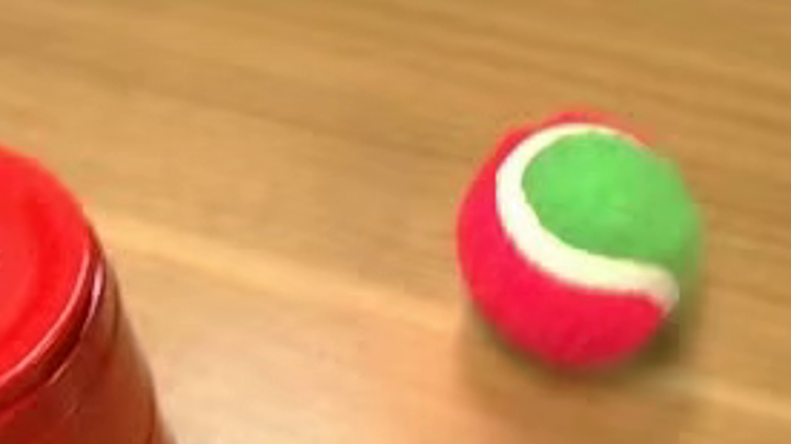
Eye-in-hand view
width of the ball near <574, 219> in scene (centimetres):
6.2
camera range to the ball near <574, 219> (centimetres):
27.6
